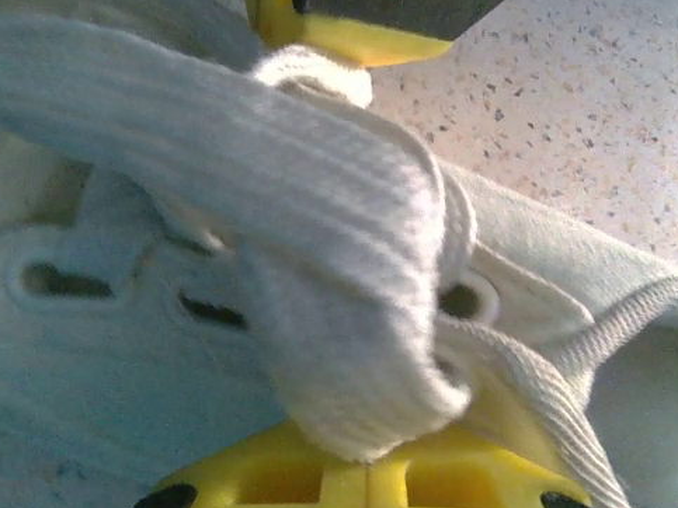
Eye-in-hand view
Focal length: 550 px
Depth order question: does the spot at (652, 70) come after the spot at (499, 270) going away from the camera? (yes/no)
Answer:
Yes.
How far does the spot at (461, 77) lie from the point of view of this shot?
Answer:
17.9 centimetres.
what depth is the spot at (171, 352) at
Answer:
9.8 centimetres.
